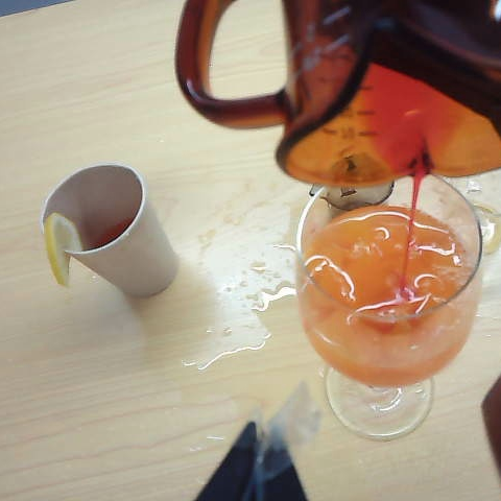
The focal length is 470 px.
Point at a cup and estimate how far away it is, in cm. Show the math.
Location: (127, 249)
Edge pixels: (66, 178), (173, 280)
Apparent size = √((173 - 66)² + (280 - 178)²) = 148 px
Actual size ≈ 11.0 cm
Depth = focal length × actual size / apparent size = 470 × 11.0 / 148 = 34.9 cm
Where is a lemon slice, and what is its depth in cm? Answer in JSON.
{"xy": [61, 232], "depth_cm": 30.5}
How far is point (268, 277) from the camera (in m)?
0.392
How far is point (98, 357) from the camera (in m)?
0.372
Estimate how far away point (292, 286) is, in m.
0.385
